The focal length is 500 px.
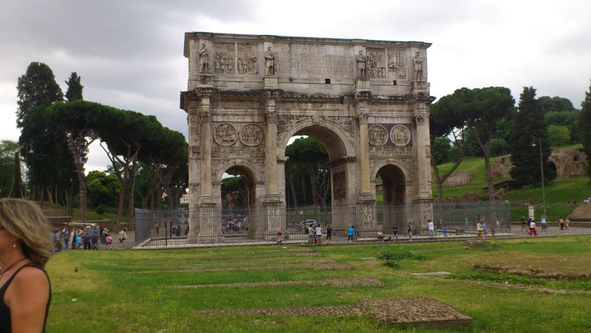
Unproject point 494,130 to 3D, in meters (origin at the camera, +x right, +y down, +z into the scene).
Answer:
(29.69, -5.39, 74.25)

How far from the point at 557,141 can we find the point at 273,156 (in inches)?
2116

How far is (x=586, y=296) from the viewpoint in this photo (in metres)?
9.23

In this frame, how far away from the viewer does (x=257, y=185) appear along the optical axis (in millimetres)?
27891

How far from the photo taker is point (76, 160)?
35.1 m

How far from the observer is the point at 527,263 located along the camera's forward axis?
13.2 meters

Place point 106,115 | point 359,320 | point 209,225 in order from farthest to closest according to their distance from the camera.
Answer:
point 106,115, point 209,225, point 359,320

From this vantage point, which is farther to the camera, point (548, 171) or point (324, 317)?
point (548, 171)

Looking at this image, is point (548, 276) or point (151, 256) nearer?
point (548, 276)

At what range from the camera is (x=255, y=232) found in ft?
89.5

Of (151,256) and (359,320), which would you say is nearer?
(359,320)

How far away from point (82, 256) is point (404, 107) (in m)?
19.5

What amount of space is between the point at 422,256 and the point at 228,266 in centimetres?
663

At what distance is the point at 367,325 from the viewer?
723 cm

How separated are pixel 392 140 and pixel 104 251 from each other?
17.1m

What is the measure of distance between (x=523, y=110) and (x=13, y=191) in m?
51.6

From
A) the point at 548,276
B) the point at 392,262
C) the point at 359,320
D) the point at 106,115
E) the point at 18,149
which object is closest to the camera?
the point at 359,320

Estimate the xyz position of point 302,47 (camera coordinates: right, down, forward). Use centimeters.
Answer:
(39, -693, 2905)

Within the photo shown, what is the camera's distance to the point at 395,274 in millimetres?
12664

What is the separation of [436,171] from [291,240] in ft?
75.3

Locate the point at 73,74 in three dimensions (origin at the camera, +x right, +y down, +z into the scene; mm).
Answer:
(-19715, -8106, 44062)

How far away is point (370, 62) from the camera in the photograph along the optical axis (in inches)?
1179

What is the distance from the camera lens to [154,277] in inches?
521
